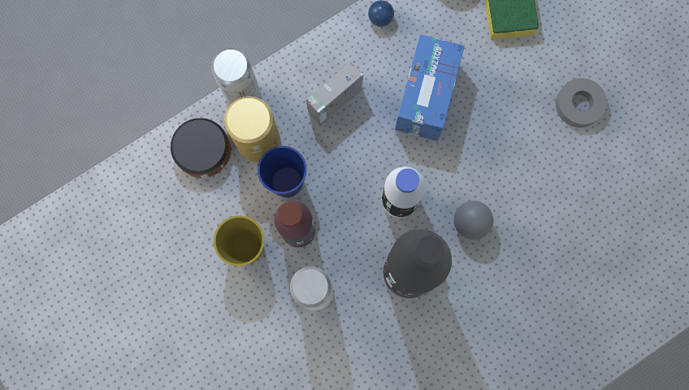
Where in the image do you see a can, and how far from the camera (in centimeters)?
(201, 148), 111.0 centimeters

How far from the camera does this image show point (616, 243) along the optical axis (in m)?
1.116

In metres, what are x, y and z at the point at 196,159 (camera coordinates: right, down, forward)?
(-0.216, -0.052, 1.107)

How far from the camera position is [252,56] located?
211.2 cm

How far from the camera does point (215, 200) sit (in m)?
1.132

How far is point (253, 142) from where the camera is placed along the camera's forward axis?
102.7 centimetres

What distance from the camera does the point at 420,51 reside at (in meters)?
1.095

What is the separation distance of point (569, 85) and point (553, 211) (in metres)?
0.191

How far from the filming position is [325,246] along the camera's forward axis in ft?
3.669

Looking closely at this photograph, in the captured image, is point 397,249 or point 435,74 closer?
point 397,249

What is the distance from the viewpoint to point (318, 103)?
108.8 cm

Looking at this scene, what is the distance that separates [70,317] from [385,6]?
2.142 feet

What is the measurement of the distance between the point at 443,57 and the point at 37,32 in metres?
1.464

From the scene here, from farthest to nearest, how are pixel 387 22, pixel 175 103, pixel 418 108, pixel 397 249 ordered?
pixel 175 103, pixel 387 22, pixel 418 108, pixel 397 249

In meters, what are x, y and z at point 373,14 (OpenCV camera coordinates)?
(0.044, -0.273, 1.147)

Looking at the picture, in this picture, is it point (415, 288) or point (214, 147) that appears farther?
point (214, 147)

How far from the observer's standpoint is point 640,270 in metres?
1.108

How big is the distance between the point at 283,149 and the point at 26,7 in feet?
4.689
